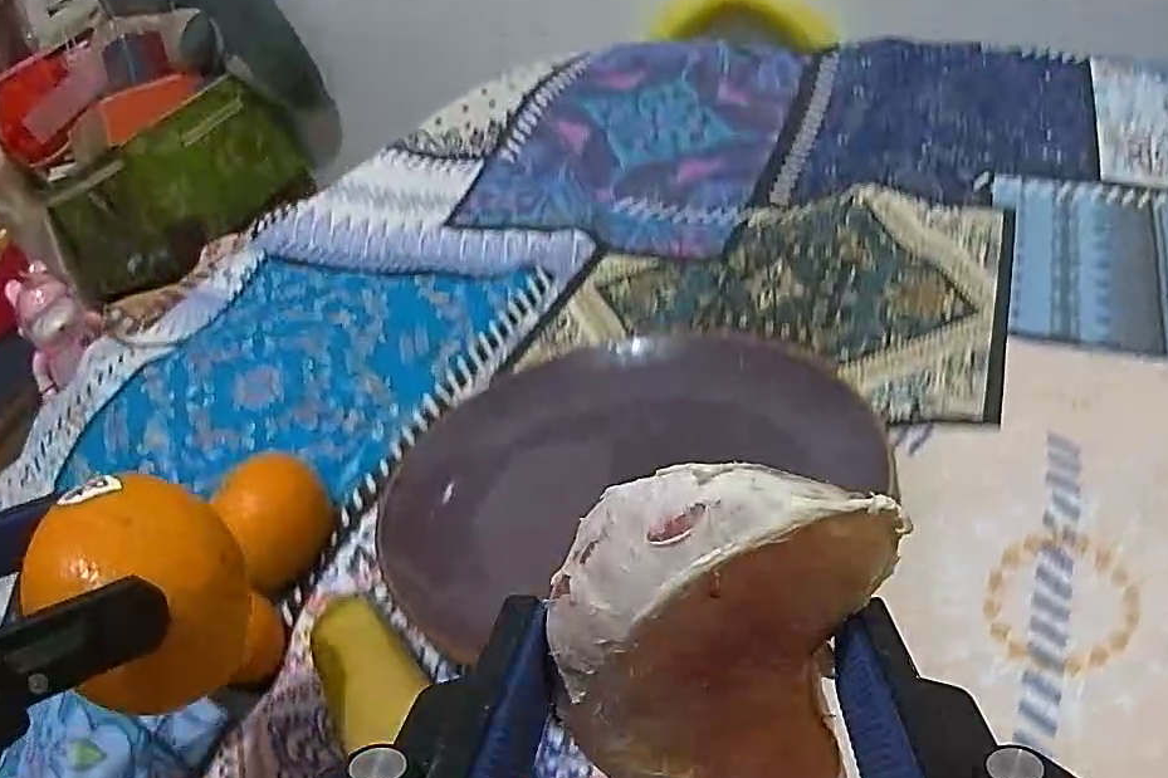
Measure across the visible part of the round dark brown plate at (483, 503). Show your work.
True size ≈ 19.6 cm
Edges: (379, 563), (836, 375)
Size in the image = √((836 − 379)² + (563 − 375)²) = 494 px
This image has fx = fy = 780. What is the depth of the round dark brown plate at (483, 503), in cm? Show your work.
Depth = focal length × true size ÷ size in the image = 780 × 19.6 ÷ 494 = 30.9 cm
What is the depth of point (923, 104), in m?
0.481
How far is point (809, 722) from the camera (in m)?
0.118
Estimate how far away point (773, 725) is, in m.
0.115
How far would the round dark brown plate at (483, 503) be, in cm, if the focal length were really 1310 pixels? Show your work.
Depth = focal length × true size ÷ size in the image = 1310 × 19.6 ÷ 494 = 52.0 cm
